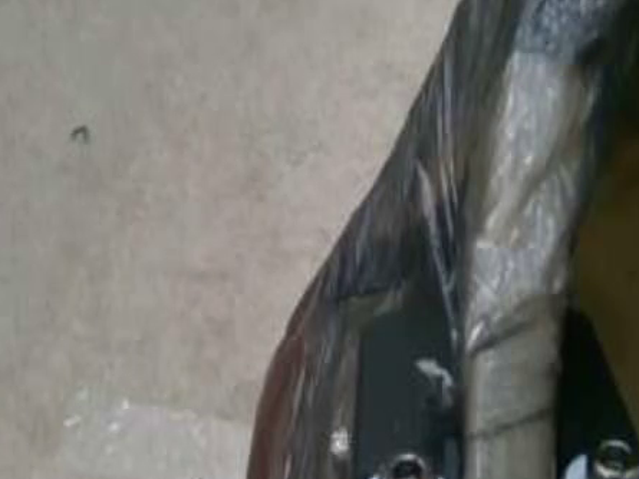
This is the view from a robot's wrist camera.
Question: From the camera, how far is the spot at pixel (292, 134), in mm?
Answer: 639

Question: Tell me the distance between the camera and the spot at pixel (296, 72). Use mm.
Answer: 689

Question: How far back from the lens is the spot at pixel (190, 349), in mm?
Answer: 515

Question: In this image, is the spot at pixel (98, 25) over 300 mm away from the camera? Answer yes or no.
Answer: yes

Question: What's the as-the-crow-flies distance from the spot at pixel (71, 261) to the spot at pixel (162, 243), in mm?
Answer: 70

